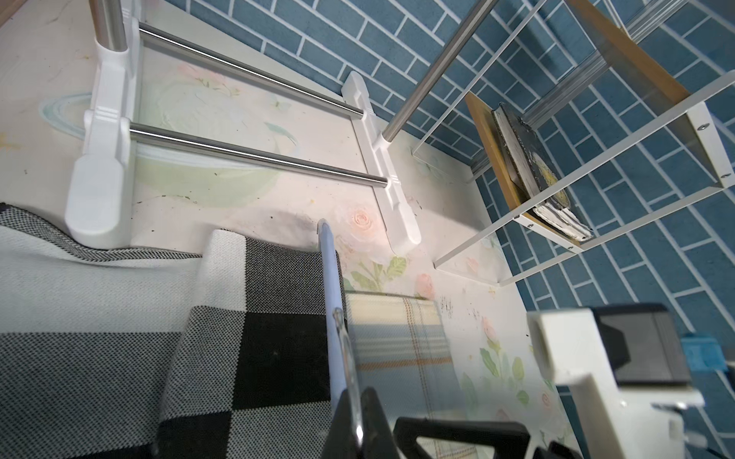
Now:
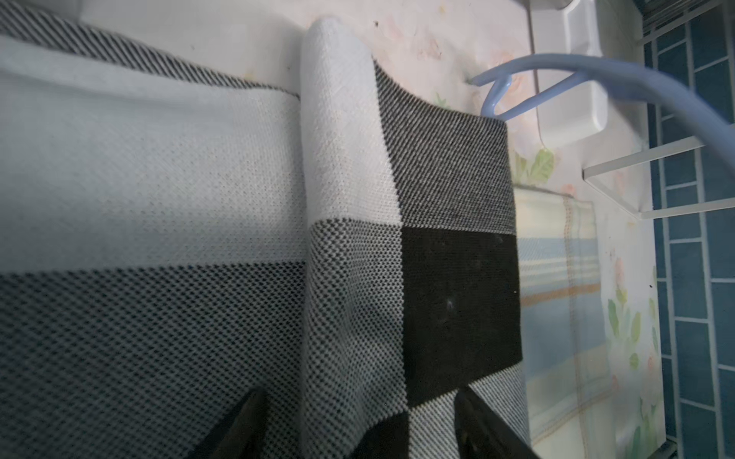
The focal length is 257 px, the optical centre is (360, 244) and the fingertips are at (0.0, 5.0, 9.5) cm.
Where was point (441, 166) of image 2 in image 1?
[281, 283]
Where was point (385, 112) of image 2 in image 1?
[250, 259]
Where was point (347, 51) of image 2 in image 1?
[224, 240]
